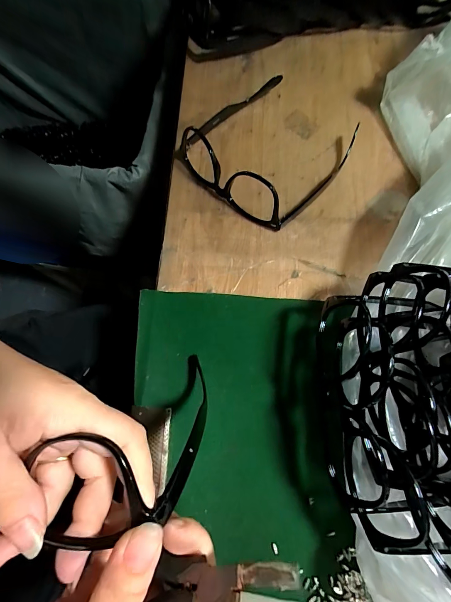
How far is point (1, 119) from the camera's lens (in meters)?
0.801

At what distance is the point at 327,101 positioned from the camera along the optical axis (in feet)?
1.207

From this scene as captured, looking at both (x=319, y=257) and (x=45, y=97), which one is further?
(x=45, y=97)

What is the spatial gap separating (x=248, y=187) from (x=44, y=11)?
0.623m

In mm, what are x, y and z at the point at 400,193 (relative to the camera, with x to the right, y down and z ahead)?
(187, -115, 329)

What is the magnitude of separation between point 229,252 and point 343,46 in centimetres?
33.5

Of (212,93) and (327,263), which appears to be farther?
(212,93)

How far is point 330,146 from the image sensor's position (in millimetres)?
351

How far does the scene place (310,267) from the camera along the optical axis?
0.993 ft

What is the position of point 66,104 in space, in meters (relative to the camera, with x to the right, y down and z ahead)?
(-0.402, -0.496, 0.779)

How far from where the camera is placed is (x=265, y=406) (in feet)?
0.855

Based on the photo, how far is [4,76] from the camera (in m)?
0.733

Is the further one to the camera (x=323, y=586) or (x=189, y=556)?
(x=323, y=586)

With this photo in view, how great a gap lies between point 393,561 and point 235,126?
16.54 inches

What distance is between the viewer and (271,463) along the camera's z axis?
245 mm

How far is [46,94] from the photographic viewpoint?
2.495ft

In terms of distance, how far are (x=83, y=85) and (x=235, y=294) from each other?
2.438 feet

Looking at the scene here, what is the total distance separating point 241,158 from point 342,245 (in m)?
0.146

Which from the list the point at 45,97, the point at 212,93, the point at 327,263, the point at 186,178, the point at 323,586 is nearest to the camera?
the point at 323,586

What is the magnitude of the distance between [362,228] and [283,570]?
0.951ft

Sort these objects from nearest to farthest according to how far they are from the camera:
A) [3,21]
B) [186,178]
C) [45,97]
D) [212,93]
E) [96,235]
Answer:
[186,178] → [212,93] → [96,235] → [3,21] → [45,97]

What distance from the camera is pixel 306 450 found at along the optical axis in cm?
24.7

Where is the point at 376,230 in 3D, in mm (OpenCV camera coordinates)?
(154, -71, 315)
